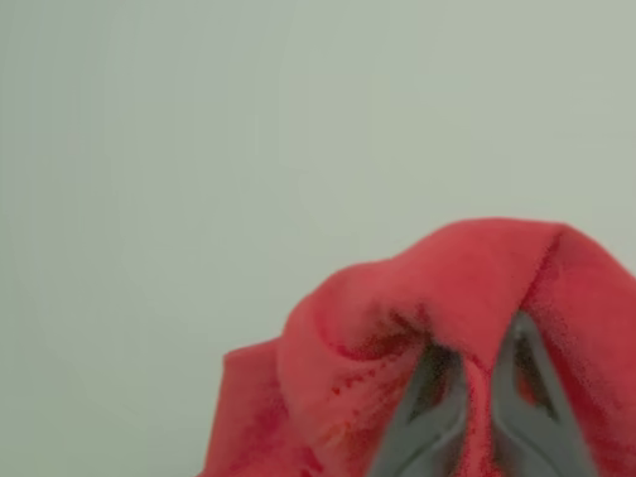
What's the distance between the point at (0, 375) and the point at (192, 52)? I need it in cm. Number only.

35.3

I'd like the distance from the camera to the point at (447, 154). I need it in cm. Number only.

46.7

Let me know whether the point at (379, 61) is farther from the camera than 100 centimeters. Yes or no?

no

